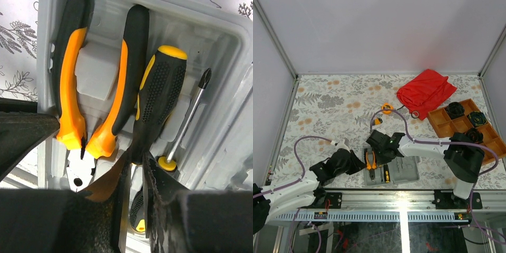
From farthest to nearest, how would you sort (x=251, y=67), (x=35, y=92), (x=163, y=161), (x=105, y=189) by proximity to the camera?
(x=35, y=92) → (x=163, y=161) → (x=251, y=67) → (x=105, y=189)

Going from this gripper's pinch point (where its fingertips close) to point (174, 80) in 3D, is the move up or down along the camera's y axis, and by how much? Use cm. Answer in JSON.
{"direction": "up", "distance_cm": 4.6}

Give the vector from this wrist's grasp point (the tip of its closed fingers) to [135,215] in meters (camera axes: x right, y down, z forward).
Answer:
(0.000, 0.056, 0.028)

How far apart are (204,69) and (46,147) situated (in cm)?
13.8

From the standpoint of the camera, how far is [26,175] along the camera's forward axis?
233mm

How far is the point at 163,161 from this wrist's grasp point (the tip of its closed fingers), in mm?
22

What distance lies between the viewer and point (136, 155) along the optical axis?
0.474 ft

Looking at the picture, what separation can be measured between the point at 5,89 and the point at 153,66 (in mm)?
137

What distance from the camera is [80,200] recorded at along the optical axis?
1.33 inches

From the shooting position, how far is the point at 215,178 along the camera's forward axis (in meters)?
0.160

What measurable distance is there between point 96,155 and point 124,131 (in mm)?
29

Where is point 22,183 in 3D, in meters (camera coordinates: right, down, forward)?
(-0.119, 0.066, 0.241)

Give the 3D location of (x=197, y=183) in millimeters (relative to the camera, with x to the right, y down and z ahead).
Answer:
(54, 43, 153)

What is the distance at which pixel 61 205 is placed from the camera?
33 mm

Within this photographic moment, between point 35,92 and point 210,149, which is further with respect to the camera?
point 35,92

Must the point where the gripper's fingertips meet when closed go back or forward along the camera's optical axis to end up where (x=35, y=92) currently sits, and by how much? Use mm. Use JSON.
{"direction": "forward", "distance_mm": 27}

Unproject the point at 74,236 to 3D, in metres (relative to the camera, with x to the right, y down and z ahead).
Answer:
(-0.008, 0.016, 0.030)

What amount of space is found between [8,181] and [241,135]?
24.8 centimetres

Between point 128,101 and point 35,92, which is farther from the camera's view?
point 35,92

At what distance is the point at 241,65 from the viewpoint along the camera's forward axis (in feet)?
0.345

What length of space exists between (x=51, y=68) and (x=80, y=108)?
0.037 metres

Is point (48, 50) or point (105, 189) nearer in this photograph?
point (105, 189)

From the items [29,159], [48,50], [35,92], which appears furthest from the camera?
[29,159]

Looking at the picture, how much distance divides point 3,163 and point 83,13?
10.9 centimetres

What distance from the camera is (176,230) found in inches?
1.30

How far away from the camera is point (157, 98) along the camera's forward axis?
122mm

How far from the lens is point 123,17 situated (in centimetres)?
12.4
